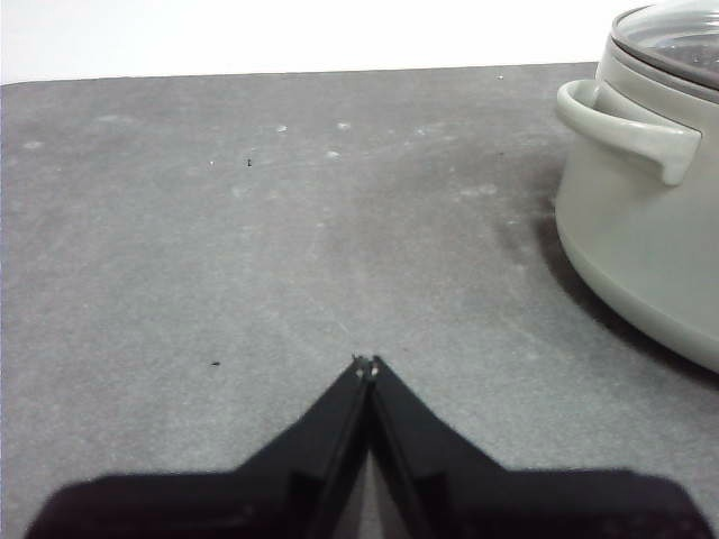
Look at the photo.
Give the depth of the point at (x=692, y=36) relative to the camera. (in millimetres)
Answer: 317 mm
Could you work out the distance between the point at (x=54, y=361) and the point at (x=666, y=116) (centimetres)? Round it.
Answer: 32 cm
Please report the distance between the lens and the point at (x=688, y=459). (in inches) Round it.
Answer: 9 in
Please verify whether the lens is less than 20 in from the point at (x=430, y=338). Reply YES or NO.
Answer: YES
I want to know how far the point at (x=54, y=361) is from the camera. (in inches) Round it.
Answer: 11 in
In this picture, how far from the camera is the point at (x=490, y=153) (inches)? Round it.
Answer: 19 in
